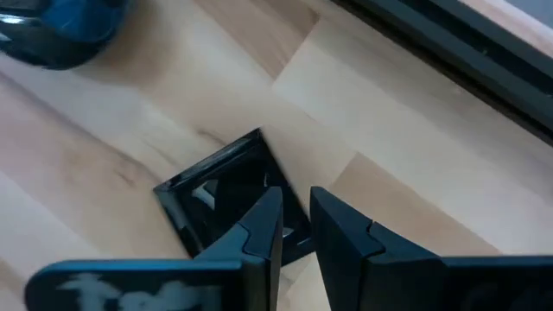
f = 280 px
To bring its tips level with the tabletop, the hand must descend 3.9 centimetres.
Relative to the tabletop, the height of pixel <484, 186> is 0.0 centimetres.
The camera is 14.8 centimetres above the tabletop.
